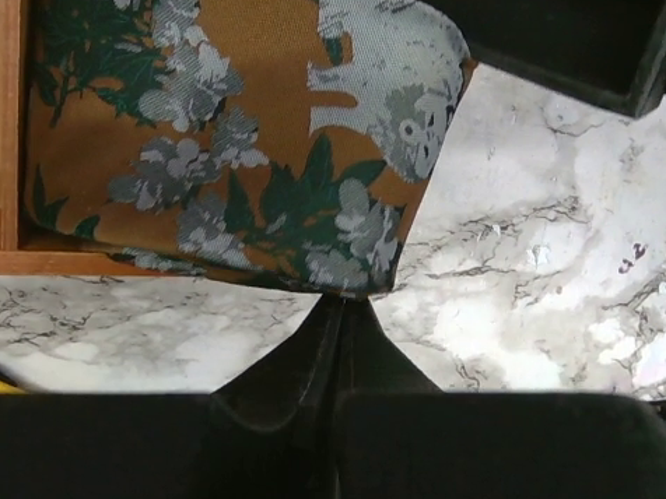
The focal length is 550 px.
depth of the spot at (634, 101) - 10.0 centimetres
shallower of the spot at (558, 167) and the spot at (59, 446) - the spot at (59, 446)
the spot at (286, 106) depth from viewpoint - 11.9 centimetres
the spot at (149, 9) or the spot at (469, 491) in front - the spot at (469, 491)
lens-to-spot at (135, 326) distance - 20.5 centimetres
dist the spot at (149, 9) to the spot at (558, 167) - 19.3 centimetres
